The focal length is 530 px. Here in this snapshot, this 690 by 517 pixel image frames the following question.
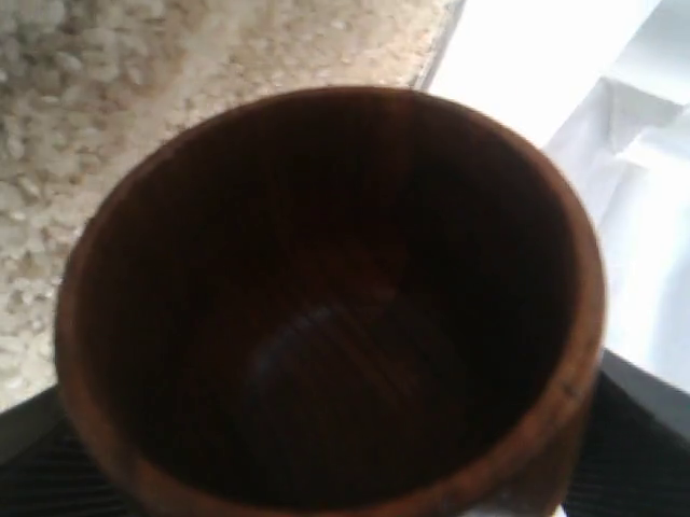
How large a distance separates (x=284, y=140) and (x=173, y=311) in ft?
0.135

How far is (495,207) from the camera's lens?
4.03 inches

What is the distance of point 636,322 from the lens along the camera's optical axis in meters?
0.574

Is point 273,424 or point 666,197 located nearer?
point 273,424

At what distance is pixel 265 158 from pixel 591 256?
0.064 meters

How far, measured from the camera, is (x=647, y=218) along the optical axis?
594 millimetres

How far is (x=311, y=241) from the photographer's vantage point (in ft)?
0.417

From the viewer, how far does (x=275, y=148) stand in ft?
0.361

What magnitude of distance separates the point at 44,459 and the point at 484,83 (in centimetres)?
26.4

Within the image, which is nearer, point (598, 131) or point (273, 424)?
point (273, 424)

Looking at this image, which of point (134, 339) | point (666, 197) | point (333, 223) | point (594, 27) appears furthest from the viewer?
point (666, 197)

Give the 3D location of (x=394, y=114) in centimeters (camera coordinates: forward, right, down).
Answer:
(10.6, 1.0, -2.4)

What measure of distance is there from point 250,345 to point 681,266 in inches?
23.04

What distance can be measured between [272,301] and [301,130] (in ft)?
0.142

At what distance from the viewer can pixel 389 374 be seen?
0.125 m

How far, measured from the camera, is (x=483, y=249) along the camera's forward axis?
11.0 cm

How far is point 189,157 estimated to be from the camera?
0.334ft

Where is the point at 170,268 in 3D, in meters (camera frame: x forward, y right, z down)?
(0.106, -0.034, 0.006)

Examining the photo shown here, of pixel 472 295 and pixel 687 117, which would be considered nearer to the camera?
pixel 472 295

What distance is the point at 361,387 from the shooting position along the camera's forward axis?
12.4 cm

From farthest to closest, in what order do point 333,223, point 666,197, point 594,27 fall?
1. point 666,197
2. point 594,27
3. point 333,223

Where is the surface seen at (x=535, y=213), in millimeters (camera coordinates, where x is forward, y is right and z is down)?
(92, 33, -4)
